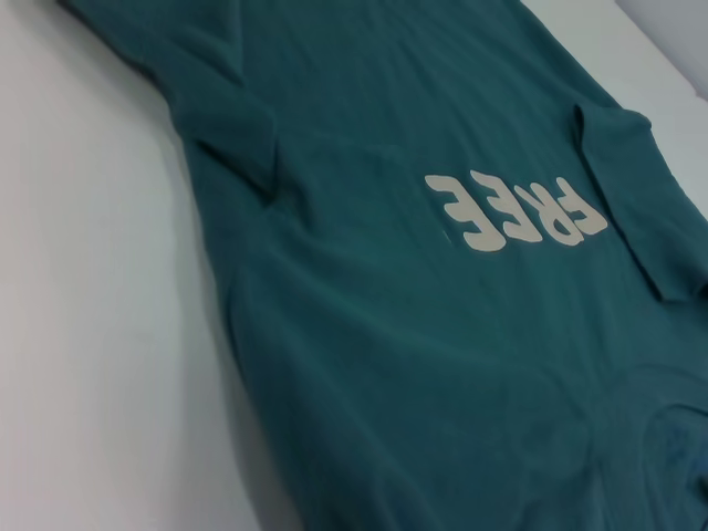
[request] Under 800 mm from the camera, the lettering seen at (514, 211)? (Y/N)
[reply] Y
[request] Which is closer to the camera if you compare the spot at pixel (587, 441) and the spot at pixel (152, 287)?
[reply] spot at pixel (152, 287)
[request] Need the farther of the spot at pixel (543, 75) and the spot at pixel (312, 79) from the camera.
[reply] spot at pixel (543, 75)
[request] Quick one: depth of the spot at pixel (697, 242) in mm? Digits only.
[reply] 478
[request] Say the depth of the spot at pixel (419, 204). In mm, please. Digits only.
[reply] 338
[request] How far would I have to move to get from the lettering seen at (514, 211) to the spot at pixel (152, 287) in a straight line in mm? Digits only.
[reply] 233
[request] Estimate the camera's range to the spot at pixel (273, 361). In mm, please. Digits only.
[reply] 224
[request] From the spot at pixel (587, 441), how far is the spot at pixel (312, 79) in mm? Digits only.
[reply] 231
